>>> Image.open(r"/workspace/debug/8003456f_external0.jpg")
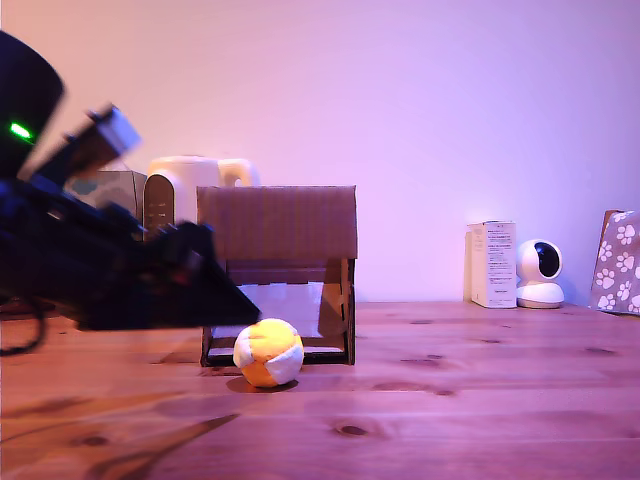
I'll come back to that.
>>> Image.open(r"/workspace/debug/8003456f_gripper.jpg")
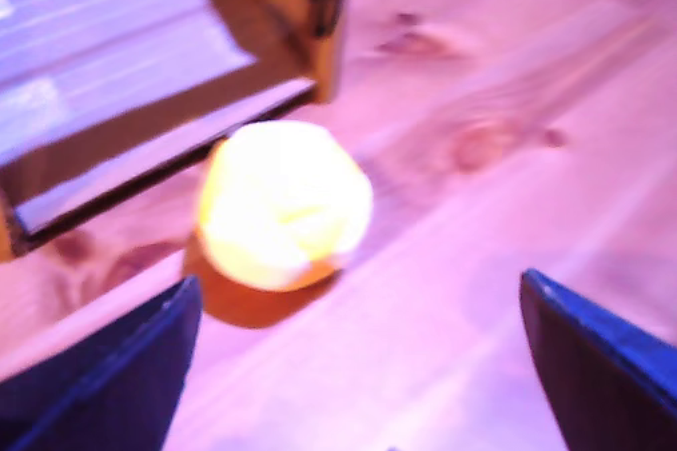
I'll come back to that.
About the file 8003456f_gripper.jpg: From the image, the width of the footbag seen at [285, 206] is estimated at 5.5 cm.
